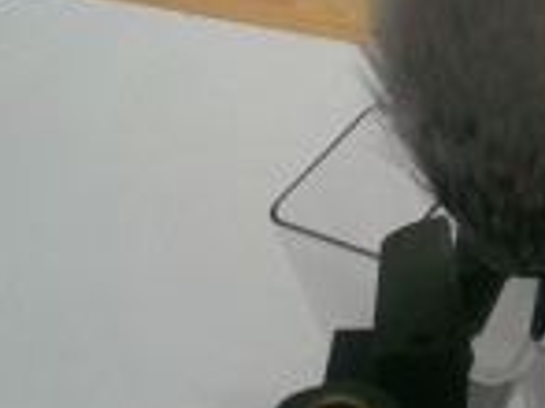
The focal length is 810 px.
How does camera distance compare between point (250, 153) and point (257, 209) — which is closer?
point (257, 209)

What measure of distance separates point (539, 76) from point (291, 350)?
27.6cm

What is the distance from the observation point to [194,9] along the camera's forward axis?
0.64 metres

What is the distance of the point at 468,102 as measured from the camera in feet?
0.25

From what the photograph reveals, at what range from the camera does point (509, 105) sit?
74 millimetres

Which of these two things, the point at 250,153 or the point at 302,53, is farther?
the point at 302,53

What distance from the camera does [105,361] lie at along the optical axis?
1.204 feet

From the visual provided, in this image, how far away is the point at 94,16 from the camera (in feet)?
2.08

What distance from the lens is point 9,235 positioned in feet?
1.50

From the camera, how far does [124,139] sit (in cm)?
49.7

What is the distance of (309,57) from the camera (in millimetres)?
508

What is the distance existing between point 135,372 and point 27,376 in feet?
0.17

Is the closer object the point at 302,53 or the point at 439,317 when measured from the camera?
the point at 439,317

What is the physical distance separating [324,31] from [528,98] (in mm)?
506

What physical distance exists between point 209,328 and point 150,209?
9.9cm

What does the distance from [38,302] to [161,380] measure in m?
0.09

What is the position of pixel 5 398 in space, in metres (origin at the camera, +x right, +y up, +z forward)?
(-0.112, -0.084, 0.369)

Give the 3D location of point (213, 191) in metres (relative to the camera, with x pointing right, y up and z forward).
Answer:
(-0.029, 0.006, 0.436)

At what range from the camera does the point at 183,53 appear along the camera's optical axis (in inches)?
21.89

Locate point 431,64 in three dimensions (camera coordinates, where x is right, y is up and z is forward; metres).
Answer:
(0.015, 0.013, 0.077)

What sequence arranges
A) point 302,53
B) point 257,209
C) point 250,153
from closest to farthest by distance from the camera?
point 257,209
point 250,153
point 302,53

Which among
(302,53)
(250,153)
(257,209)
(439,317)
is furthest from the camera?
(302,53)
